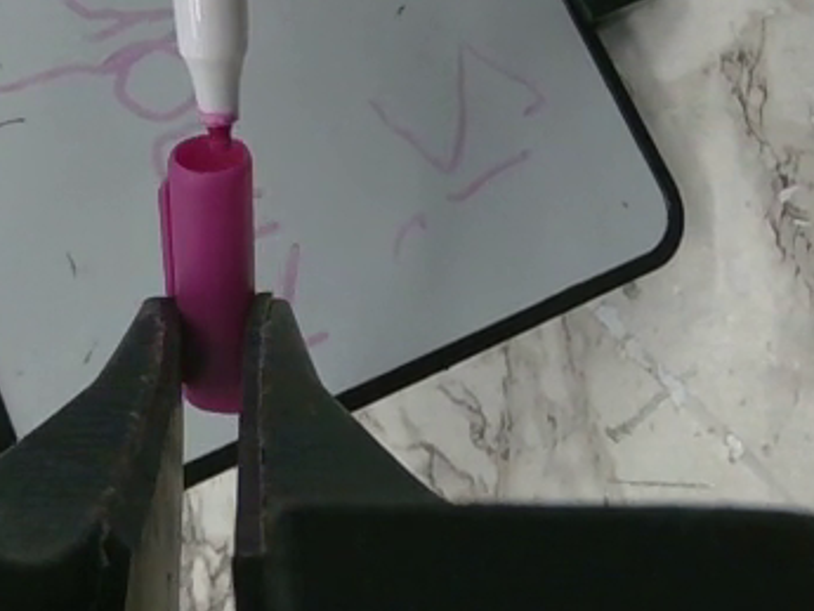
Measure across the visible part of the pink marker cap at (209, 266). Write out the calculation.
Real span ≈ 1.2 cm
Opposite edges: (166, 266), (253, 266)
Span in the image = 253 - 166 = 87 px
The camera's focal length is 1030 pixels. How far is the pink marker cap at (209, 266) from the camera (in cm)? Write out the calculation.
Distance = focal length · real span / span in the image = 1030 · 1.2 / 87 = 14.2 cm
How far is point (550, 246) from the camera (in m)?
0.29
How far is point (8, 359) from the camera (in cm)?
24.3
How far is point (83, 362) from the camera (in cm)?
24.8
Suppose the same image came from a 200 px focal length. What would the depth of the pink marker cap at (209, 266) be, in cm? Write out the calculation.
Distance = focal length · real span / span in the image = 200 · 1.2 / 87 = 2.8 cm
